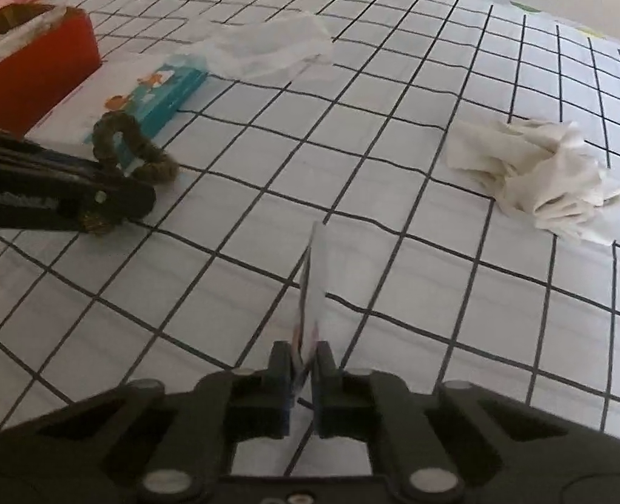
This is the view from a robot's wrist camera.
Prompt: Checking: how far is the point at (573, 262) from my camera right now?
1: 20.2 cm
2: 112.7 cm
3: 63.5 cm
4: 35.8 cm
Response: 1

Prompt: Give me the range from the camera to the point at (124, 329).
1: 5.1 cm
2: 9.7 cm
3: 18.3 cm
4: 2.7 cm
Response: 3

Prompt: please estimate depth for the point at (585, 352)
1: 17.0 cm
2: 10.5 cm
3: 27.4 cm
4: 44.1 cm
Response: 1

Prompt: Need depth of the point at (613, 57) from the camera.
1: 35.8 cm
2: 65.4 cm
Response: 1

